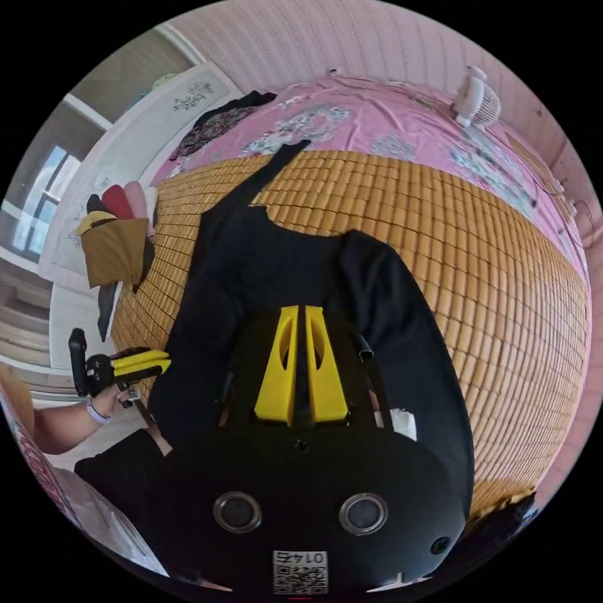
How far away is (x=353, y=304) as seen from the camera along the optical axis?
0.749 feet

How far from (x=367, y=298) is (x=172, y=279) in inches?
17.74

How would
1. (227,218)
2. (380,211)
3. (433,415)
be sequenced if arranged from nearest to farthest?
1. (433,415)
2. (380,211)
3. (227,218)

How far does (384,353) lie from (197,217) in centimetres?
52.7

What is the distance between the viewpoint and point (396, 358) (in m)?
0.205

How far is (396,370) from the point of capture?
0.202 metres

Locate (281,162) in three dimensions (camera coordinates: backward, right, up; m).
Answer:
(-0.339, -0.052, 0.348)

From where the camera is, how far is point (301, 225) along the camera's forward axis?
291mm

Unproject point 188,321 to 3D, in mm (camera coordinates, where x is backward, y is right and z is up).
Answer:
(-312, -230, -28)

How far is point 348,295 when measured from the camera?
0.235 meters

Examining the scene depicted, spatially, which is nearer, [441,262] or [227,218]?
[441,262]

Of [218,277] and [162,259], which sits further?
[162,259]

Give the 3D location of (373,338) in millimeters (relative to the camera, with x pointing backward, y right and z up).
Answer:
(-216, 92, -40)

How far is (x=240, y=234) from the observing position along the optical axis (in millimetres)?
313

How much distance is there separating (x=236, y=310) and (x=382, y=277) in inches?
8.96

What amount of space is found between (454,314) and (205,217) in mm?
548

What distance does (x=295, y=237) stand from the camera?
0.283 metres

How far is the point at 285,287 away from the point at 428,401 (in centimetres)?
26.3

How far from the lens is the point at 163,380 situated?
12.48 inches

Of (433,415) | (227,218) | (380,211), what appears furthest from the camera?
(227,218)

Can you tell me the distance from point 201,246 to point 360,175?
0.367 meters

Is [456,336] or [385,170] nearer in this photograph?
[456,336]

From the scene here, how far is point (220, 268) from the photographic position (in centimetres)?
30.7
